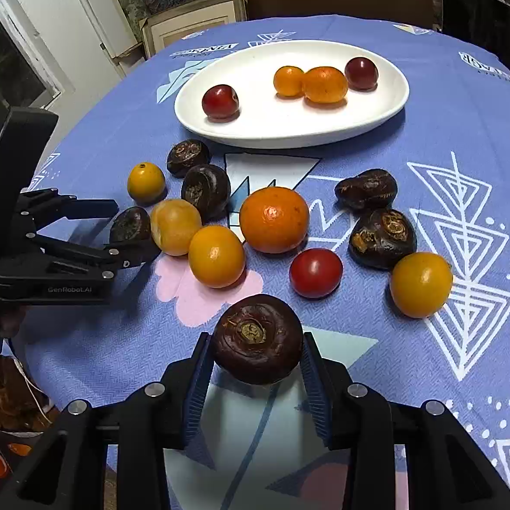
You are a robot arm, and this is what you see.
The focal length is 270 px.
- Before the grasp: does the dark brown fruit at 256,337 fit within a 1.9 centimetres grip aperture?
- no
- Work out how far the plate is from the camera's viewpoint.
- 23.4 centimetres
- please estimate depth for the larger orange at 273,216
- 15.2 centimetres
